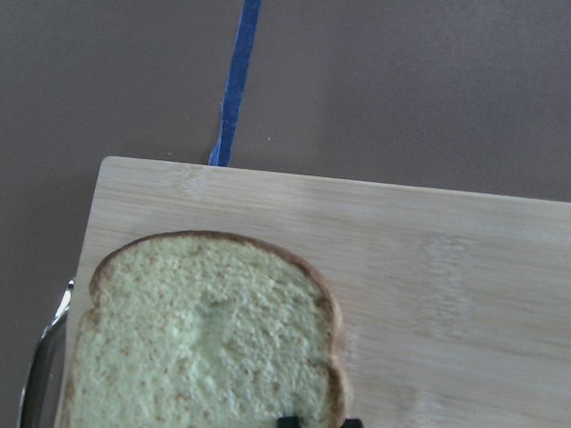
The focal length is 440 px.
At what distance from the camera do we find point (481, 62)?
0.616 ft

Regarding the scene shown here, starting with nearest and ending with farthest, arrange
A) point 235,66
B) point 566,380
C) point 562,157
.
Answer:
1. point 566,380
2. point 562,157
3. point 235,66

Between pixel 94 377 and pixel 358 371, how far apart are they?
0.339 ft

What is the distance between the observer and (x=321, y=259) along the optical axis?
17.8cm

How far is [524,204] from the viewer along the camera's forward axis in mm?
163

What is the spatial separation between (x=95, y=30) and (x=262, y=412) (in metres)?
0.222

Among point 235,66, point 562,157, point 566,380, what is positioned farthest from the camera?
point 235,66

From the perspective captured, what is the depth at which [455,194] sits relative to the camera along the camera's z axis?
169mm

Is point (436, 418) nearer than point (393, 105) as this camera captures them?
Yes

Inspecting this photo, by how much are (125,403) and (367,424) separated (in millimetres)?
91

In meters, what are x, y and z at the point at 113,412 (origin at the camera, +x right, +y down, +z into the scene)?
(-0.065, 0.075, 0.165)

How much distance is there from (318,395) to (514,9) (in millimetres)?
178

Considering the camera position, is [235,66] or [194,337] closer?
[194,337]

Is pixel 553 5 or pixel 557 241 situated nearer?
pixel 557 241

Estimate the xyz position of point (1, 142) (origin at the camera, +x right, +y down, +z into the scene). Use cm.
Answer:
(-16.7, -4.2, 25.3)

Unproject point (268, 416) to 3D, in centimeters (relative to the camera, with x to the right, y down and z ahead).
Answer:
(-0.6, 7.0, 15.1)

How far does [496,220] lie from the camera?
0.164m

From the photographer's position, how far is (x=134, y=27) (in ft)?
0.787

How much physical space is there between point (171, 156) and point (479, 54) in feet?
0.497

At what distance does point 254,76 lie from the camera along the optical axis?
216 millimetres

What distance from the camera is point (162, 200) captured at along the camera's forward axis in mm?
201

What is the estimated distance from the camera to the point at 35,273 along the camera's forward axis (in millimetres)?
233

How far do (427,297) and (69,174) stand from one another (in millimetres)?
193
